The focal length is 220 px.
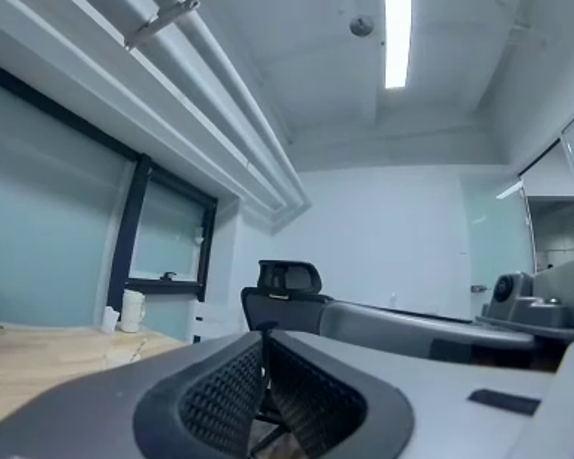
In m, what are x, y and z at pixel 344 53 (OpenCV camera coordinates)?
(0.661, -1.857, 1.987)

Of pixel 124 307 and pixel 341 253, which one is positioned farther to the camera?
pixel 341 253

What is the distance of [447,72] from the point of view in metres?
2.11

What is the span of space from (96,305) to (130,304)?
54.6 centimetres

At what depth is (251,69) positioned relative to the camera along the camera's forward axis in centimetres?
211.0

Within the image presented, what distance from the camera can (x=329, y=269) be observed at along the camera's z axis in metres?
2.67

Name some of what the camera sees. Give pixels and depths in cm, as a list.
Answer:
- cup (132, 308): 82.9 cm

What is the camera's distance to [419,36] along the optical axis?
174.1 centimetres

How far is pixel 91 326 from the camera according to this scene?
0.74 meters

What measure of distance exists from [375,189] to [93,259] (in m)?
2.90

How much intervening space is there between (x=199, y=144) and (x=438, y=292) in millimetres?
2776

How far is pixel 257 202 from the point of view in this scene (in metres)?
2.58

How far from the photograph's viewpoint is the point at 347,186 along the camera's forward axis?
9.348 ft

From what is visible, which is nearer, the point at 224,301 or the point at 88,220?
the point at 88,220

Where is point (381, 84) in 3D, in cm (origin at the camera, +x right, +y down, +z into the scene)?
(125.1, -181.2, 246.7)

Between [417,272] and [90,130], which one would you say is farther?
[417,272]

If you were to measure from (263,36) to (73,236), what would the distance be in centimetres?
238.9

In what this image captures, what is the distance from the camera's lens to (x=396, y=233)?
2.54 metres
